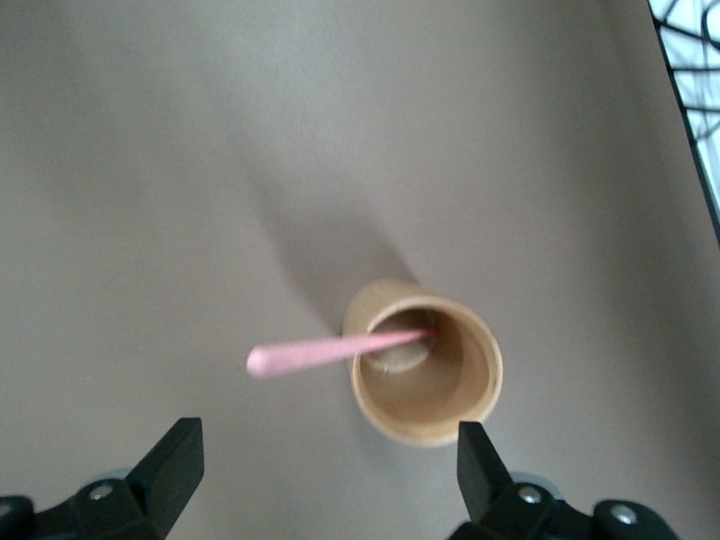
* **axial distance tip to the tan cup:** 13.7 cm
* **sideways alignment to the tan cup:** Right 5.0 cm
